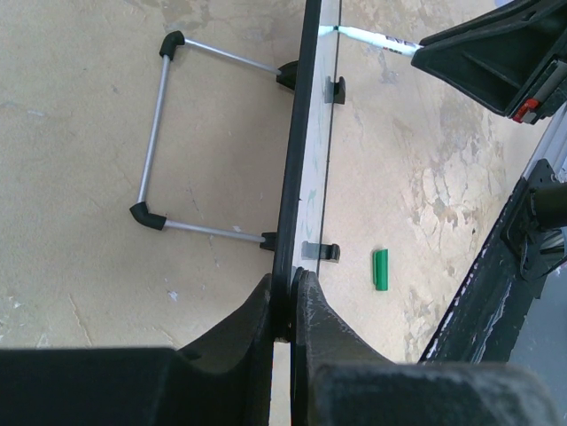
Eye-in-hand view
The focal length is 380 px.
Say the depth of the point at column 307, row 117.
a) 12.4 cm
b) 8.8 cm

a

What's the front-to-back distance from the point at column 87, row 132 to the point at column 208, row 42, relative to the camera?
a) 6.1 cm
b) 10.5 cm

a

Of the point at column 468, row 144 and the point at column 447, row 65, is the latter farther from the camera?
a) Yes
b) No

b

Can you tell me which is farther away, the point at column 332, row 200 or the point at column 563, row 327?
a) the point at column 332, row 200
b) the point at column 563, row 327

b

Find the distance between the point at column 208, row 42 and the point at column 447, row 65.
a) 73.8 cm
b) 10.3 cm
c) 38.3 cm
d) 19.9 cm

d

